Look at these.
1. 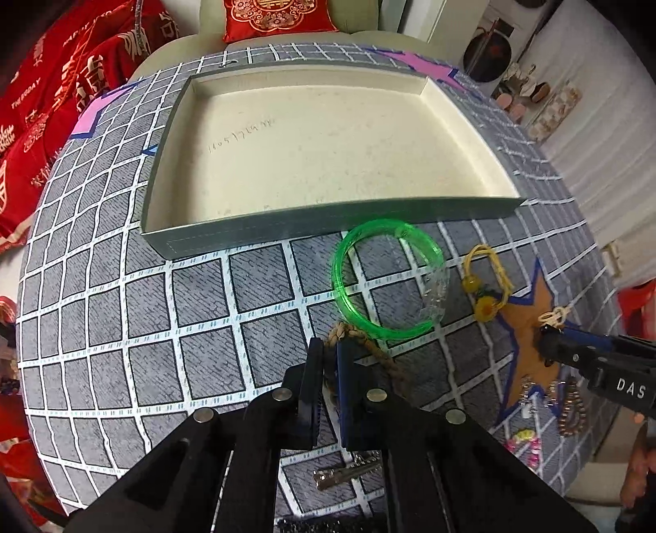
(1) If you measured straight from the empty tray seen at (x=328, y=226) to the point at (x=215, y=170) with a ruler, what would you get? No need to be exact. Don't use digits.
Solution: ten centimetres
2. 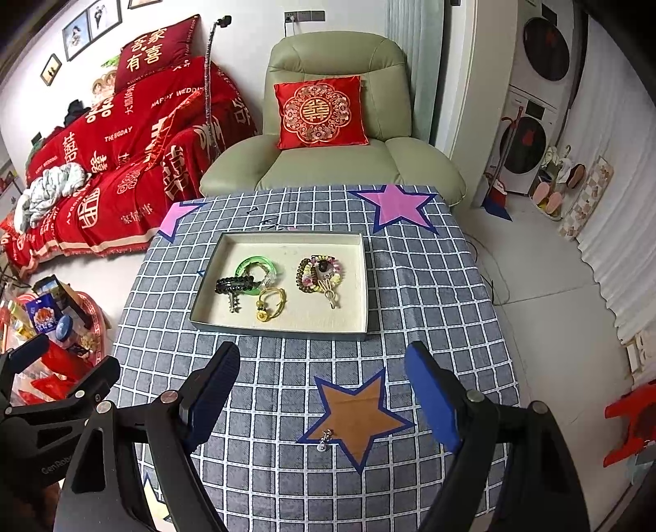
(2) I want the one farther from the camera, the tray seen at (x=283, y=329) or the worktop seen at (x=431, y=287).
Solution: the worktop
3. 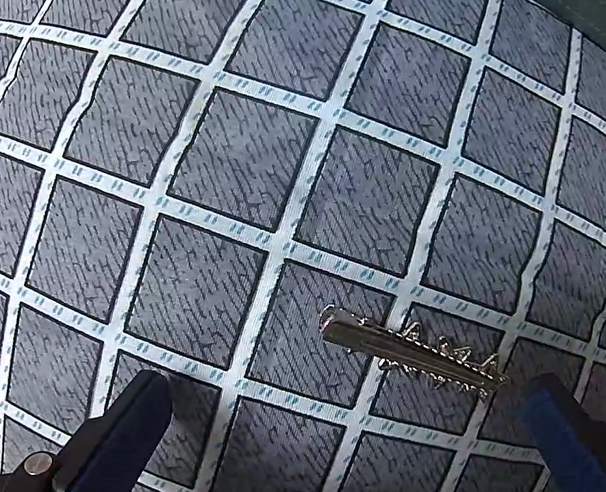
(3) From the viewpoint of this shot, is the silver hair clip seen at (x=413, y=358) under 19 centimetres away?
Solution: yes
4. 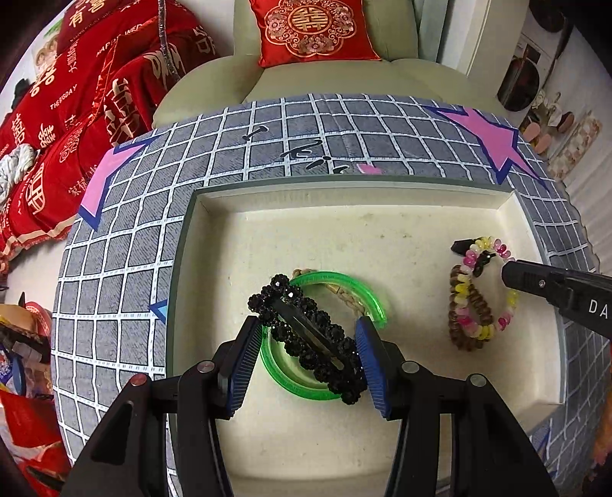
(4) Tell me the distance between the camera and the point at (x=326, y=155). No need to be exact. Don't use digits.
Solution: twenty-one centimetres
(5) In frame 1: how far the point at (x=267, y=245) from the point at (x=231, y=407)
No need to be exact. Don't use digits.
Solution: ten centimetres
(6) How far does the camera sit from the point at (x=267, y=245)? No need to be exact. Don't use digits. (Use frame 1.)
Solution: fifteen centimetres
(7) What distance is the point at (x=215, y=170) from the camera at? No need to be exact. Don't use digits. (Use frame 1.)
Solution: seventeen centimetres
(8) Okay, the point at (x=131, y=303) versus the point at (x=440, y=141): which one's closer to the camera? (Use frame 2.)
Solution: the point at (x=131, y=303)
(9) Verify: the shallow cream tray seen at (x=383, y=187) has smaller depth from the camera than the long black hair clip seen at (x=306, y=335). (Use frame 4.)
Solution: no
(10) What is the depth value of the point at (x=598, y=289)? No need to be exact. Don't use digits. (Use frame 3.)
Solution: fourteen centimetres
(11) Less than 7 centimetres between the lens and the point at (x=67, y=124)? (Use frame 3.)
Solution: no
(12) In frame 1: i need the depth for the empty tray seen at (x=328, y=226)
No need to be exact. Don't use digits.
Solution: fifteen centimetres
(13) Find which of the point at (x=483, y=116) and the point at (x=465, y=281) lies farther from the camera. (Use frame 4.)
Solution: the point at (x=483, y=116)
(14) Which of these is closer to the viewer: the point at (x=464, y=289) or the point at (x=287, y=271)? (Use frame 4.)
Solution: the point at (x=464, y=289)
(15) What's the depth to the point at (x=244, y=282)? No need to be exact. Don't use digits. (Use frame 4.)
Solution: sixteen centimetres
